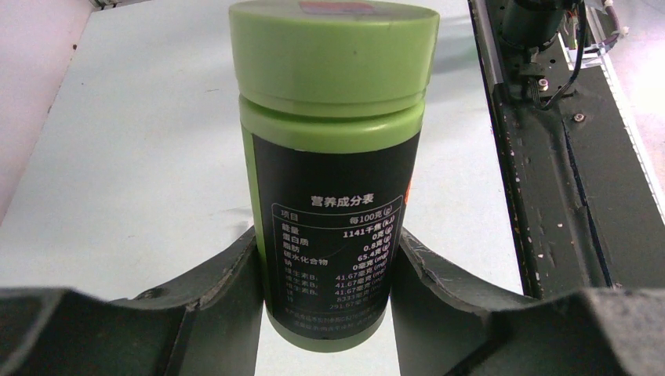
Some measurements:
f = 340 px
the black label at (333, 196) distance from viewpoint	0.082 m
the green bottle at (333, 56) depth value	0.064 m
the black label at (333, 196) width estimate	0.040 m
